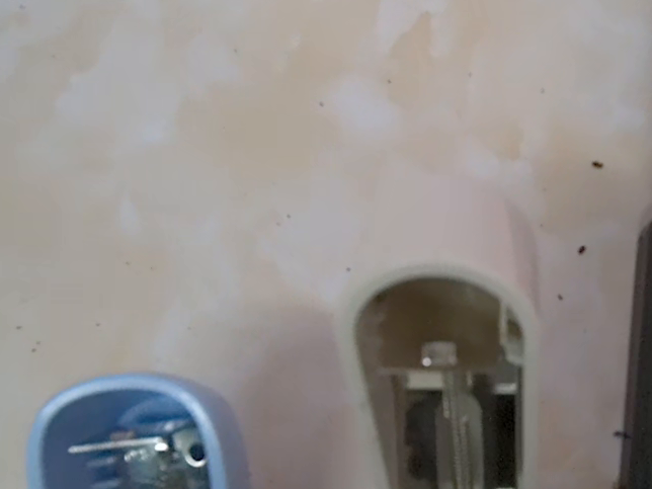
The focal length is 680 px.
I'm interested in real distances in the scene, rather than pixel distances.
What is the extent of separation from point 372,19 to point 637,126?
2.57 inches

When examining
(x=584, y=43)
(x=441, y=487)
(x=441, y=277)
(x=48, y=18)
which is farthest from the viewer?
(x=48, y=18)

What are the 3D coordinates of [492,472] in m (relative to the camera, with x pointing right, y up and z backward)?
(0.022, -0.029, -0.089)

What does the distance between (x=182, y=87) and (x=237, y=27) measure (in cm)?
1.8

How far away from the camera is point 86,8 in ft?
0.609

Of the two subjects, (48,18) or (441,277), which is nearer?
(441,277)

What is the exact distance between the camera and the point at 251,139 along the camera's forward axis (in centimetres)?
16.4

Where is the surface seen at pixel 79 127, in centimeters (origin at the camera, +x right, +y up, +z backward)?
(-4.9, 2.2, -17.5)

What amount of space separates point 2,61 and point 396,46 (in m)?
0.087

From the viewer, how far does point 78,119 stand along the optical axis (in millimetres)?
175

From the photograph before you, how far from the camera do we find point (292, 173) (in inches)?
6.22

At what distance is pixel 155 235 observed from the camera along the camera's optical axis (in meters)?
0.161

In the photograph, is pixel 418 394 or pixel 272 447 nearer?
pixel 418 394

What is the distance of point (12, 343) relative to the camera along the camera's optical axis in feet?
0.523

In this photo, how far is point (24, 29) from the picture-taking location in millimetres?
187

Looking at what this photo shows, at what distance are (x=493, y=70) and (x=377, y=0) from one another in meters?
0.032

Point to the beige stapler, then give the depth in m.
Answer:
(441,412), 0.083 m

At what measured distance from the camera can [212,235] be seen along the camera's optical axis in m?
0.157
